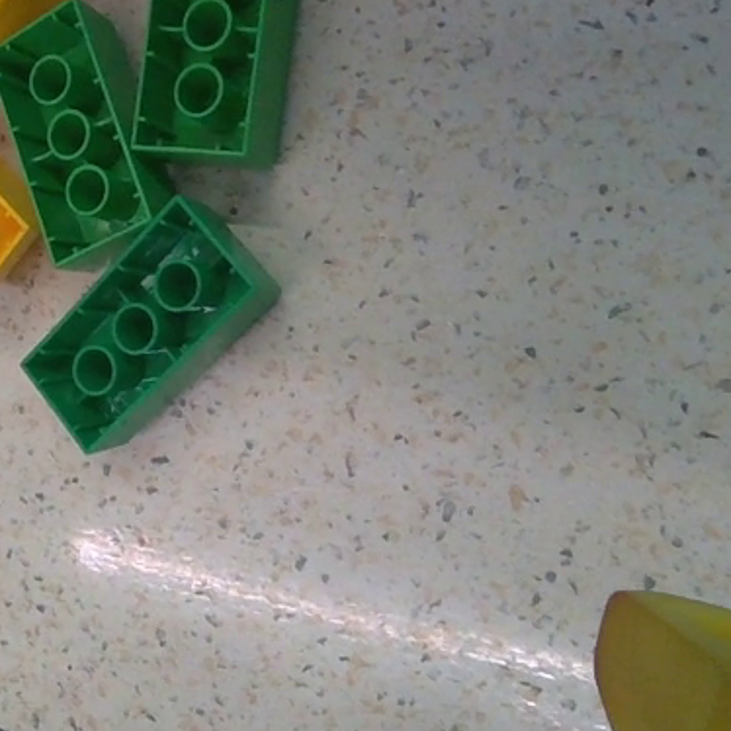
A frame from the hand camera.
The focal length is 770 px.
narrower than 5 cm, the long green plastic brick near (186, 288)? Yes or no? yes
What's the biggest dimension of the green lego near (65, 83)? approx. 6.5 cm
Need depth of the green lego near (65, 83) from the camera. approx. 20.9 cm
